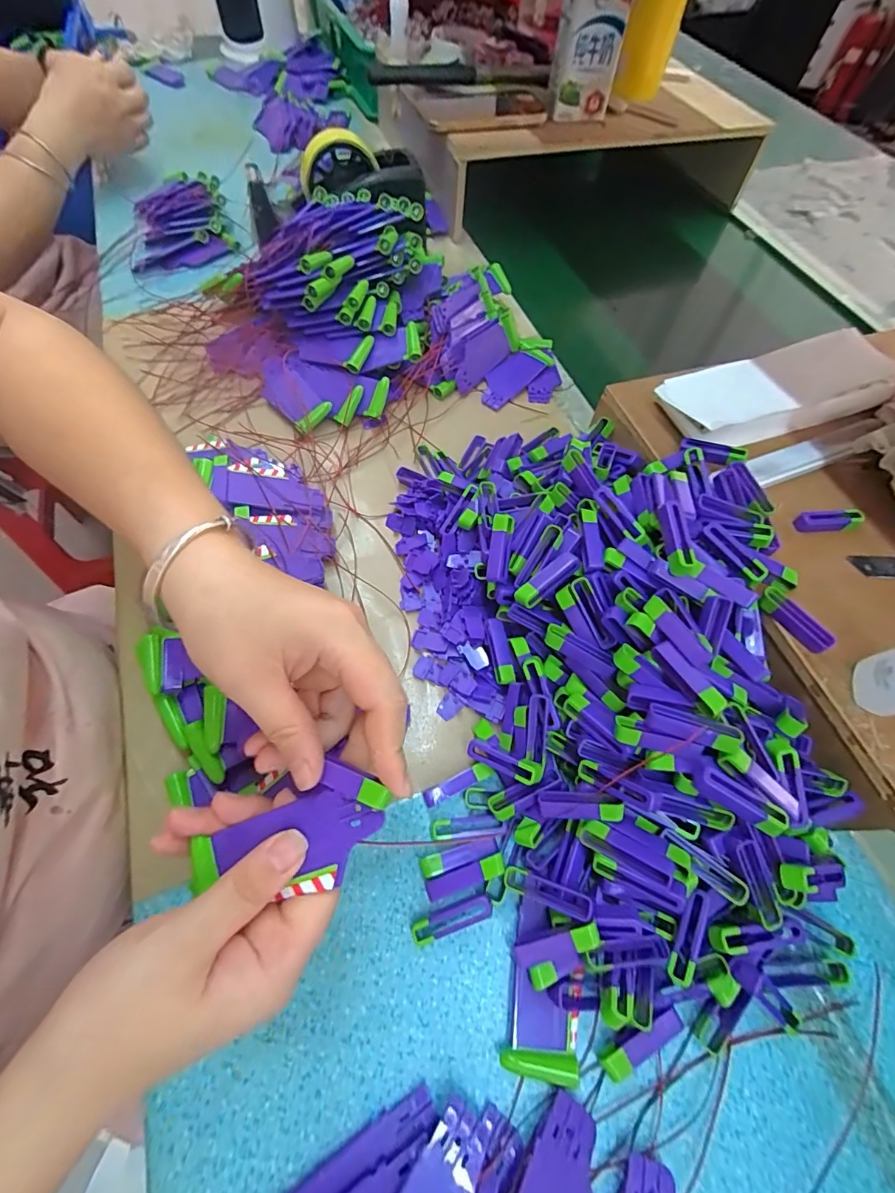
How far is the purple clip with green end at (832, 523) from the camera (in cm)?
32.4
